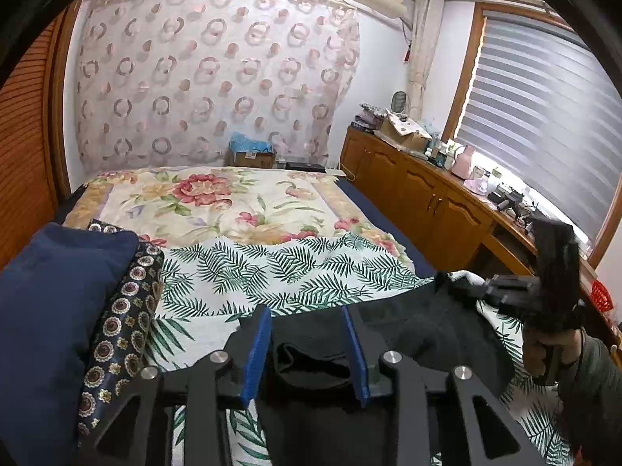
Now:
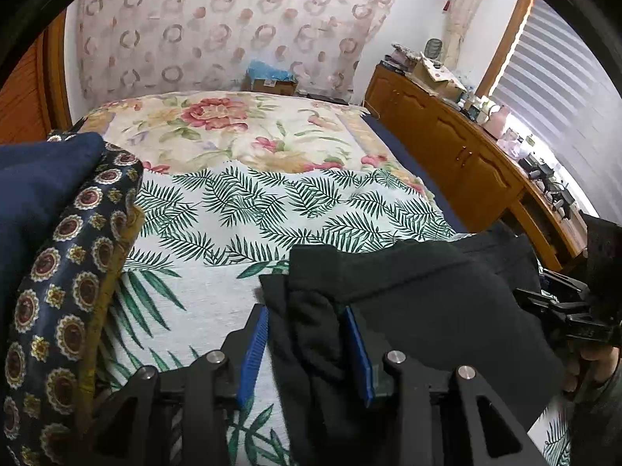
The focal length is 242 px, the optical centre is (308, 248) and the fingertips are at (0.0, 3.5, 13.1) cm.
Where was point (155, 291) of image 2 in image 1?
[175, 330]
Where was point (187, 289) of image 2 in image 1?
[195, 329]
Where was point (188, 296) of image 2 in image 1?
[196, 332]
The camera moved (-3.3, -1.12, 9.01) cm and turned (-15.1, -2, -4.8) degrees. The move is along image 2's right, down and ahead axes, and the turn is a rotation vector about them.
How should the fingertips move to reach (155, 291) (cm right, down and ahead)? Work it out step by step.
Same point in image 1: (175, 330)
Lens distortion: too large to triangulate
Estimated depth ≈ 11.3 cm
Right of the camera ≈ -8.5 cm
Down from the camera ≈ 2.4 cm
Offset = (right, down, depth) − fingertips = (-8.5, 2.4, 11.3) − (0.0, 3.5, 13.1) = (-8.5, -1.1, -1.8) cm
Would the fingertips close on that exact spot? no
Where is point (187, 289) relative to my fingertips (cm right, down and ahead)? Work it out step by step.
Same point in image 1: (195, 329)
Lens distortion: too large to triangulate
Estimated depth ≈ 12.1 cm
Right of the camera ≈ -6.7 cm
Down from the camera ≈ 2.2 cm
Offset = (right, down, depth) − fingertips = (-6.7, 2.2, 12.1) − (0.0, 3.5, 13.1) = (-6.7, -1.3, -1.0) cm
Would the fingertips close on that exact spot? no
